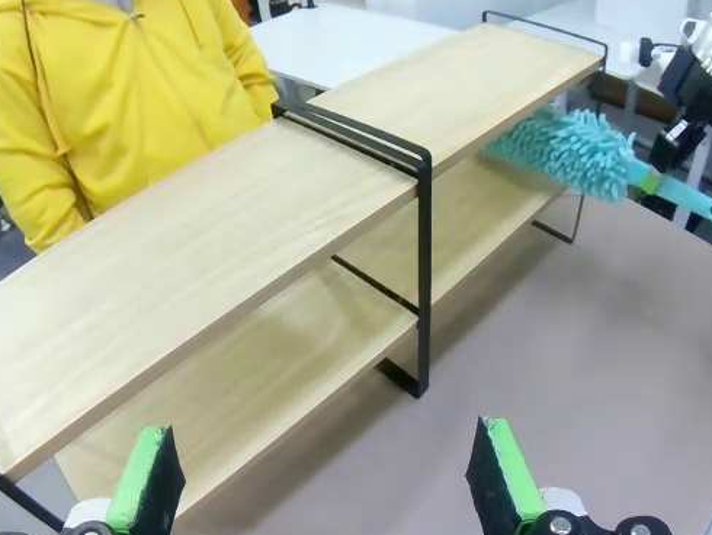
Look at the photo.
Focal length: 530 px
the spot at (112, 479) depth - 18.0 inches.
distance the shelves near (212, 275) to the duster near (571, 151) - 18.9 inches.
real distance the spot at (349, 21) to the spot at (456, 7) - 19.2 inches.
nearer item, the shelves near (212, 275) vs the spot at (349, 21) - The shelves near (212, 275).
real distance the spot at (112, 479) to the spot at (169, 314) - 8.9 inches.
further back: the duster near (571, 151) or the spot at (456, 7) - The spot at (456, 7).
